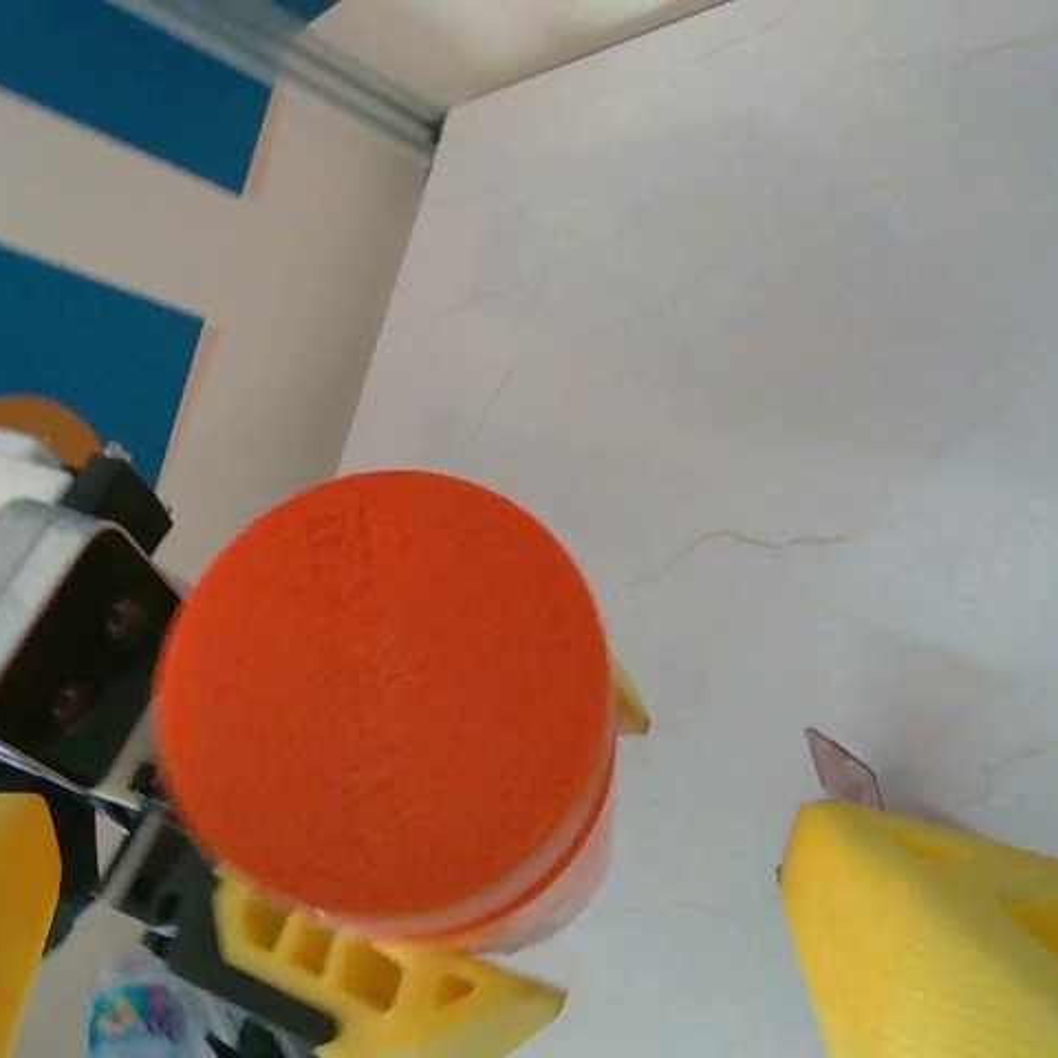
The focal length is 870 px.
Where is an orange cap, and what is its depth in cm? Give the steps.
Location: (384, 728)
Endpoints: (157, 695), (607, 695)
Apparent size = 607 - 157 = 450 px
Actual size ~ 4.6 cm
Distance from the camera = focal length * actual size / apparent size = 870 * 4.6 / 450 = 8.9 cm
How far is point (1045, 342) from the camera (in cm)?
30.9
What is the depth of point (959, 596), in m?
0.31
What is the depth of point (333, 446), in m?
0.83
